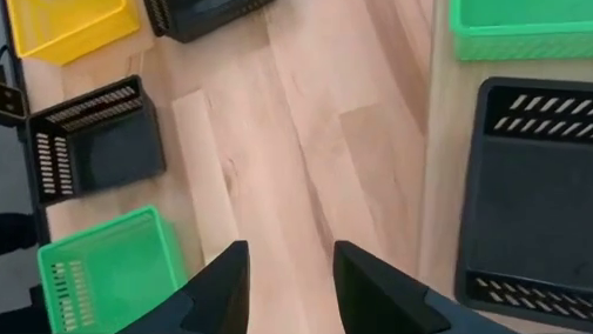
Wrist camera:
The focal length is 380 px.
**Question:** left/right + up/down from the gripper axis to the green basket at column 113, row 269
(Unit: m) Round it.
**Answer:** Left by 0.19 metres; down by 0.19 metres.

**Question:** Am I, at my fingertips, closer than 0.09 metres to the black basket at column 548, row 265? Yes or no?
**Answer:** No.

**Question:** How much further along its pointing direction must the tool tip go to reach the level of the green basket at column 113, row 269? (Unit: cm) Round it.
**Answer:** 29 centimetres.

